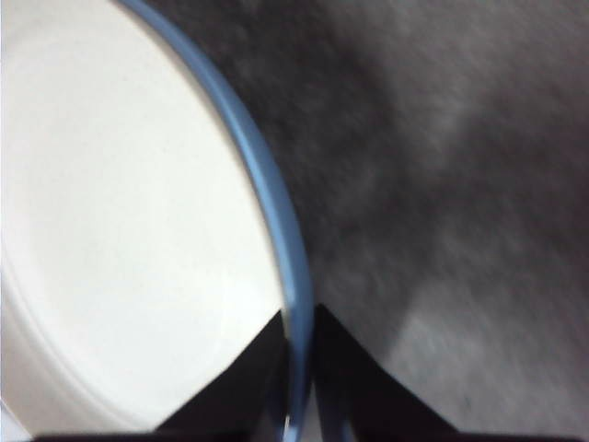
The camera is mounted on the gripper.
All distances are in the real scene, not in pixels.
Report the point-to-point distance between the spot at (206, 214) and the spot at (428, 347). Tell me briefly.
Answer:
They're about 81 millimeters apart.
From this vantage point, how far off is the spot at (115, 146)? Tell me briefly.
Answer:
It's roughly 144 millimeters from the lens.
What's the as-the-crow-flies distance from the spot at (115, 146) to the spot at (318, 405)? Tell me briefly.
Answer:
Just about 107 millimeters.
